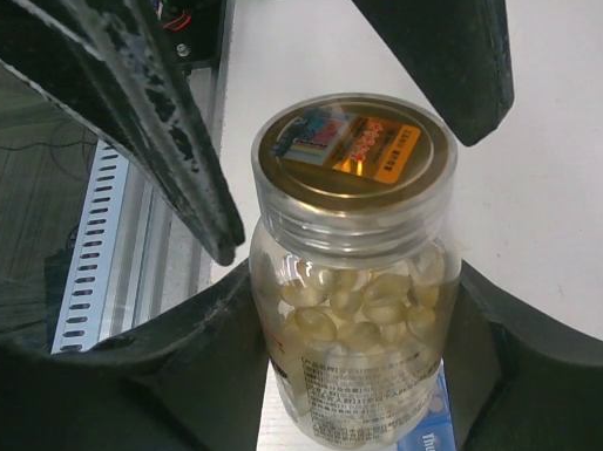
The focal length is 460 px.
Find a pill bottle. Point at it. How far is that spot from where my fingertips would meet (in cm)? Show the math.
Where the fingertips would meet: pixel (357, 259), depth ≈ 14.9 cm
Pill bottle: pixel (356, 272), depth ≈ 9.1 cm
Ahead = object depth − fingertip depth = 9.1 − 14.9 = -5.8 cm
Right of the fingertips ≈ 0.0 cm
Down from the fingertips ≈ -0.4 cm
Straight-line distance = √(ahead² + right² + down²) = √((-5.8)² + 0.0² + (-0.4)²) = 5.8 cm
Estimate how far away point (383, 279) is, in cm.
9.4
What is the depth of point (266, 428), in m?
0.316
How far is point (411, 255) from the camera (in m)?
0.093
